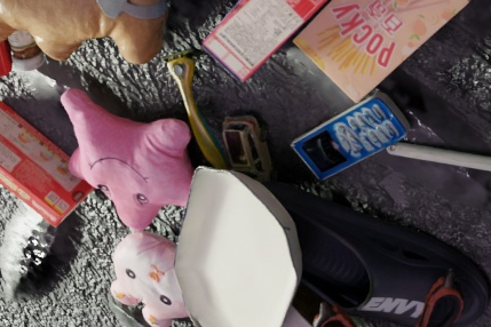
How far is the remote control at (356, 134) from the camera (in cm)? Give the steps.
Opposite edges: (306, 166), (400, 110)
Physical size parallel to the image plane ≈ 10.4 cm
Size in pixels = √((400 - 306)² + (166 - 110)²) = 109 px
Focal length ≈ 1050 px
Depth = focal length · physical size / size in pixels = 1050 · 10.4 / 109 = 100.2 cm
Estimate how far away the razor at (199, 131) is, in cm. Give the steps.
Opposite edges: (180, 52), (212, 167)
Physical size parallel to the image plane ≈ 12.0 cm
Size in pixels = √((212 - 180)² + (167 - 52)²) = 119 px
Depth = focal length · physical size / size in pixels = 1050 · 12.0 / 119 = 105.9 cm
